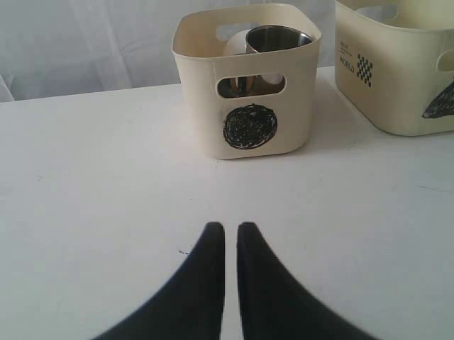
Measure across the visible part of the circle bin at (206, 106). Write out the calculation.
Physical span: about 15.2 cm
Edge pixels: (183, 89), (315, 73)
Span in pixels = sqrt((315 - 183)^2 + (89 - 73)^2) = 133 px
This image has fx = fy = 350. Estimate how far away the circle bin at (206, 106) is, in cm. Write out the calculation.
Distance from the camera = focal length * physical span / span in pixels = 350 * 15.2 / 133 = 40.0 cm
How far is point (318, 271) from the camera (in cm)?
32.3
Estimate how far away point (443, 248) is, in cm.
33.0
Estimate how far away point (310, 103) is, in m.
0.43
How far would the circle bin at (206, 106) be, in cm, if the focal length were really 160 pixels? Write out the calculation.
Distance from the camera = focal length * physical span / span in pixels = 160 * 15.2 / 133 = 18.3 cm
